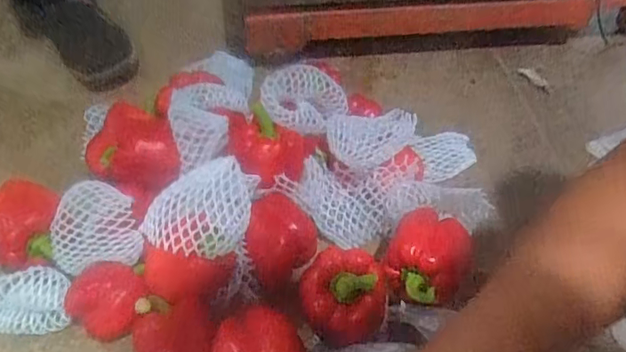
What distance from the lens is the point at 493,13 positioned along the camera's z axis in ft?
2.783

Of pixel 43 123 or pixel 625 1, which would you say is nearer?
pixel 43 123

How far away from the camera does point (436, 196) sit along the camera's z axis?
0.631 meters

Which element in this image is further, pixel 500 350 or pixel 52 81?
pixel 52 81

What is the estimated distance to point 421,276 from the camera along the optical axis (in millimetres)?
578

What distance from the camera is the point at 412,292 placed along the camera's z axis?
22.56 inches

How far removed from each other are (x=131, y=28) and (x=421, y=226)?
1.819 ft

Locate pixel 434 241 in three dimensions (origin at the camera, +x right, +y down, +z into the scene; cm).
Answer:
(13.7, 7.4, 59.7)

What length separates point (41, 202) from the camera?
581 mm

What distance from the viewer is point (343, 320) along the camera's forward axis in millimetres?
544

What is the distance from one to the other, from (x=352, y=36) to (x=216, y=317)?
505mm

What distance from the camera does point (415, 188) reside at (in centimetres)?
63.8

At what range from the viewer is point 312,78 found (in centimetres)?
64.7

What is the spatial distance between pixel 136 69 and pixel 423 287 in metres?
0.557

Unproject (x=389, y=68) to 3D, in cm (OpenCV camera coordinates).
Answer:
(12.9, -18.0, 89.1)

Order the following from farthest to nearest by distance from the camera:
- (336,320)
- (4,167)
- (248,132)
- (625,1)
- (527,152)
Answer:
(625,1) > (527,152) > (4,167) > (248,132) > (336,320)

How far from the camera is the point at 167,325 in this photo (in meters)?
0.516

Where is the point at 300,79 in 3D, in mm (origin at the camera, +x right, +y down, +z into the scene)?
(-16, -116, 640)

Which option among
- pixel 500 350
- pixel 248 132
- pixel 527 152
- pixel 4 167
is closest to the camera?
pixel 500 350

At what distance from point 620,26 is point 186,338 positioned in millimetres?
867

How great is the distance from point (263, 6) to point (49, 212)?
41.1cm

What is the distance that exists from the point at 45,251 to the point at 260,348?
0.270 m

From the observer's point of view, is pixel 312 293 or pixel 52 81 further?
pixel 52 81
